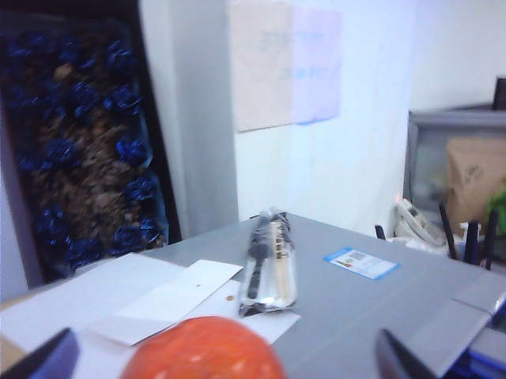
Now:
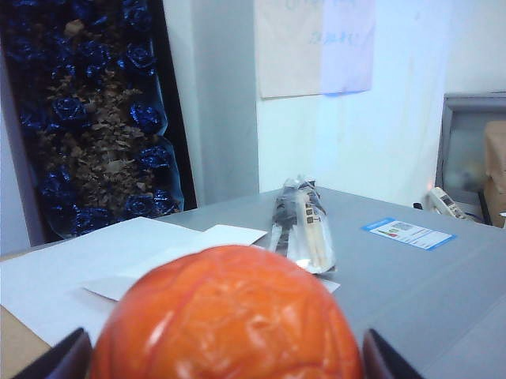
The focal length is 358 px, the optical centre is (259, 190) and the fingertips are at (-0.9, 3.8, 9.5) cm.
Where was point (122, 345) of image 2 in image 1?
out of view
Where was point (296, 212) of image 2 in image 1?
[267, 247]
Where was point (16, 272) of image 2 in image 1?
[26, 315]
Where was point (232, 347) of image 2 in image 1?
out of view
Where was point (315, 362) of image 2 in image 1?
out of view
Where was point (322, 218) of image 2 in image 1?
[290, 252]
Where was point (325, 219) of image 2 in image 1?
[292, 253]
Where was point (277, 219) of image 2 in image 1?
[251, 253]
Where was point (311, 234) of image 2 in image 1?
[280, 269]
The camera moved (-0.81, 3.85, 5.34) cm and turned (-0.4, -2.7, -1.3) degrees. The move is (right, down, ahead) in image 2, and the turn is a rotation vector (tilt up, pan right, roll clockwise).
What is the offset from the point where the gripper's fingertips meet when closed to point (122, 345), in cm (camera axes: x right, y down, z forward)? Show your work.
Match in image 1: out of view, so can't triangulate
Estimated depth ≈ 7.6 cm
Right of the camera = (x - centre x) · depth / focal length = (122 - 259) · 7.6 / 358 = -2.9 cm
Down from the camera = (y - centre y) · depth / focal length = (345 - 190) · 7.6 / 358 = 3.3 cm
From the fingertips = (right, down, depth) - fingertips = (-2.9, 3.3, 7.6) - (-0.9, 3.8, 9.5) = (-2.0, -0.5, -1.9) cm
Would closing now pinch that exact spot? maybe
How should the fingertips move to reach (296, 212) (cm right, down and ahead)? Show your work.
Match in image 1: (267, 247)
Lens distortion: small
With the camera's turn undone = (267, 247) rotated by (0.4, 2.7, 1.3) degrees = (283, 245)
Shift in y = 245 - 212 = 33 px
Pixels from centre = 245 - 190 = 55 px
Depth = (focal length · move down - pixels from centre · move ahead) / shift = (358 · 3.85 - 55 · 5.34) / 33 = (1378.3 - 293.7) / 33 = 1084.6 / 33 = 32.9 cm
Right of the camera = (x - centre x) · depth / focal length = (296 - 259) · 32.9 / 358 = 3.4 cm
Down from the camera = (y - centre y) · depth / focal length = (212 - 190) · 32.9 / 358 = 2.0 cm
From the fingertips = (right, down, depth) - fingertips = (3.4, 2.0, 32.9) - (-0.9, 3.8, 9.5) = (4.3, -1.8, 23.4) cm
Would closing now pinch that exact spot? no
